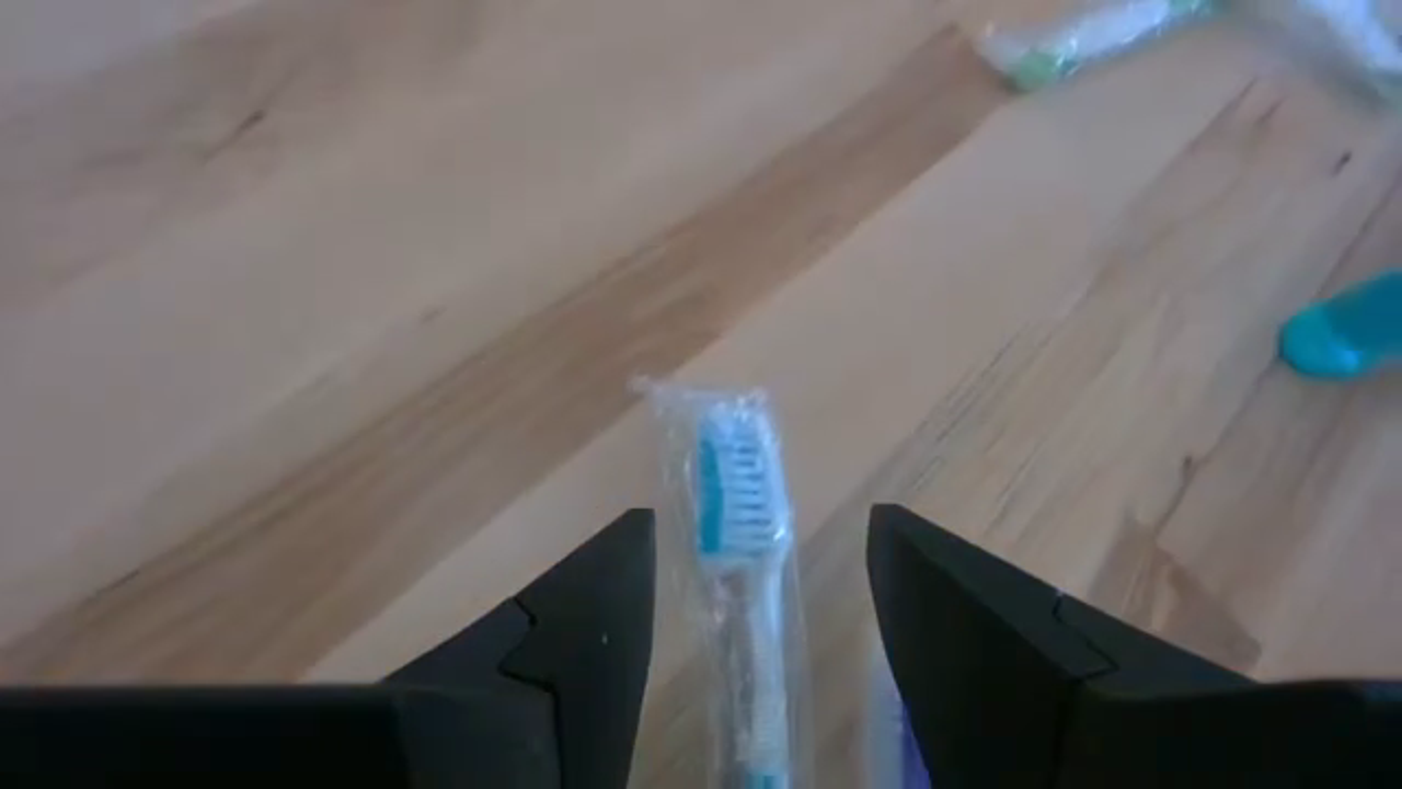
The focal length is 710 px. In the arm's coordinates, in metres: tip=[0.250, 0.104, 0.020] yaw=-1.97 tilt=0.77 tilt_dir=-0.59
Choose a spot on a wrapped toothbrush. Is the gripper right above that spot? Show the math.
Wrapped toothbrush: pixel (734, 494)
Spot straight below the gripper: (734, 556)
Error right in the image: about -0.001 m
Error up in the image: about 0.012 m
Image right, in the arm's axes = (cos(yaw), sin(yaw)) = (cos(-1.97), sin(-1.97)) = (-0.389, -0.921)
Image up, in the arm's axes = (-sin(yaw), cos(yaw)) = (0.921, -0.389)
Move = error right * image right + error up * image up = -0.001 * (-0.389, -0.921) + 0.012 * (0.921, -0.389) = (0.011, -0.004) m
New position = tip + move = (0.250, 0.104) + (0.011, -0.004) = (0.261, 0.100) m
Distance to move = sqrt(0.011^2 + (-0.004)^2) = 0.012 m
Lined up (within 0.02 m)? 0.012 < 0.02, so yes
